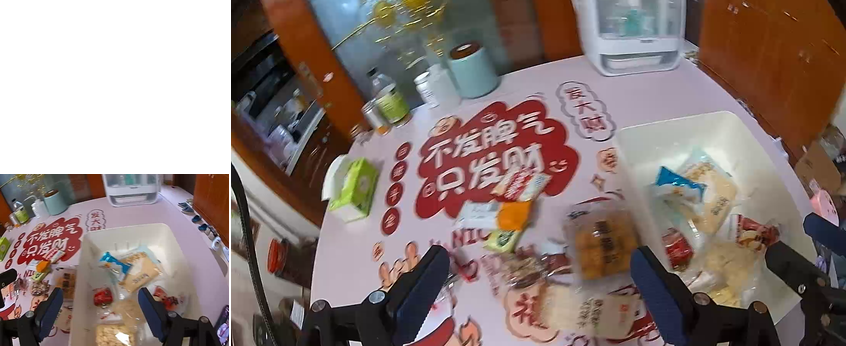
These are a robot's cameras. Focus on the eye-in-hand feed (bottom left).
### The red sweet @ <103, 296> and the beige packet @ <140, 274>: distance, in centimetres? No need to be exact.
I'd say 11 centimetres.

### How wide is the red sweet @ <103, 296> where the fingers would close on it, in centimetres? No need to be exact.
About 5 centimetres, judging by the image.

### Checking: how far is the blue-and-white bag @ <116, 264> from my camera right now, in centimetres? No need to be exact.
Maybe 29 centimetres.

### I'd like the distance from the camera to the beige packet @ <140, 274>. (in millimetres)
289 millimetres.

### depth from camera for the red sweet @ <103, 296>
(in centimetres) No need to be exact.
Depth: 27 centimetres.

